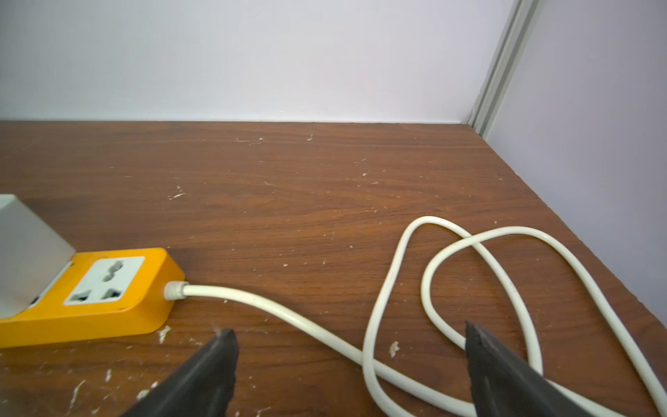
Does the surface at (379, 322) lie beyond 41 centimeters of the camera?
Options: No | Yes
No
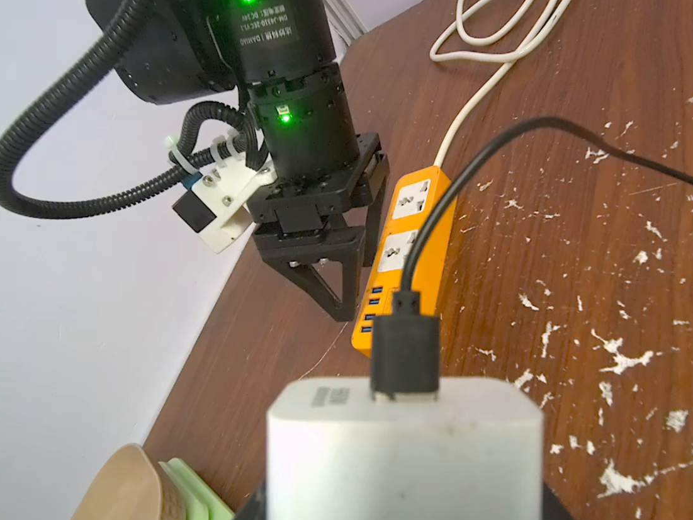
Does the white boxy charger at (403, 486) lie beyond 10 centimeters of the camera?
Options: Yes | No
No
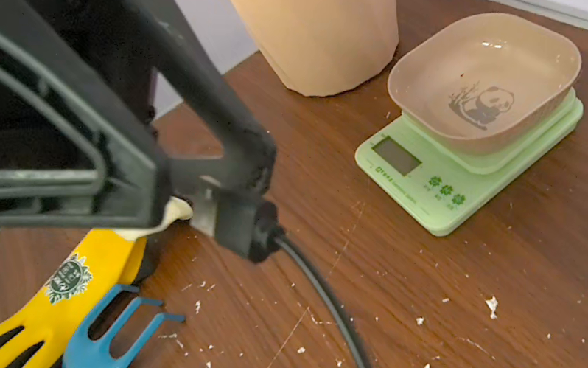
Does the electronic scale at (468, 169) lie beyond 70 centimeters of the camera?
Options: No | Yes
No
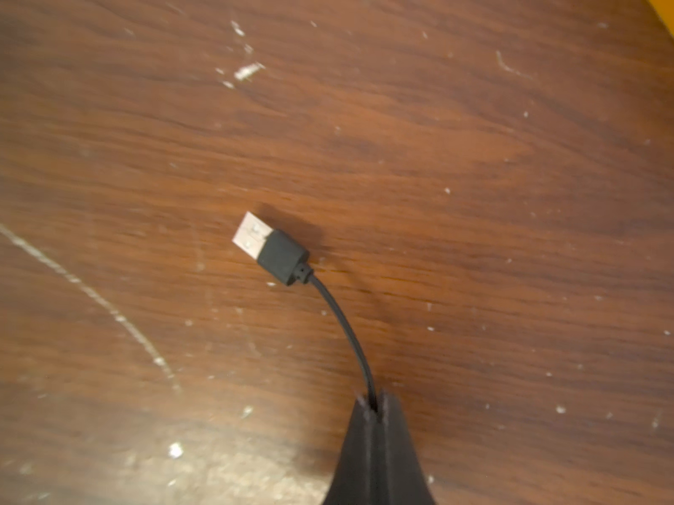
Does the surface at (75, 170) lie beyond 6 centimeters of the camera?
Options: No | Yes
Yes
